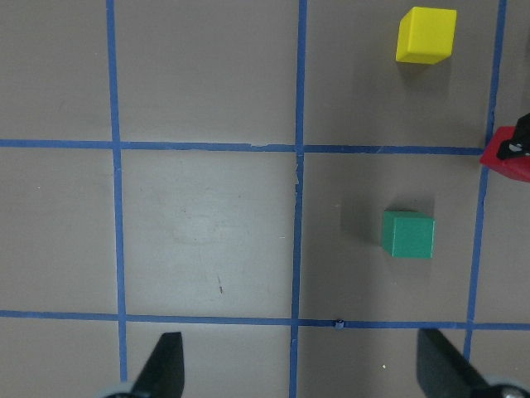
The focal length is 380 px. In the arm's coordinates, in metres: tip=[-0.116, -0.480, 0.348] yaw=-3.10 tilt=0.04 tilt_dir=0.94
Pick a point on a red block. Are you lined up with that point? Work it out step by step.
Red block: pixel (516, 169)
Where the gripper would land: (283, 207)
Offset right in the image ≈ 0.257 m
Offset up in the image ≈ 0.051 m
Image right, in the arm's axes = (cos(yaw), sin(yaw)) = (cos(-3.10), sin(-3.10)) = (-0.999, -0.042)
Image up, in the arm's axes = (-sin(yaw), cos(yaw)) = (0.042, -0.999)
Move = offset right × image right + offset up × image up = 0.257 × (-0.999, -0.042) + 0.051 × (0.042, -0.999) = (-0.255, -0.062) m
New position = tip + move = (-0.116, -0.480) + (-0.255, -0.062) = (-0.371, -0.542) m
Length of the move = √((-0.255)² + (-0.062)²) = 0.262 m
Lined up (within 0.02 m)? 0.262 ≥ 0.02, so no
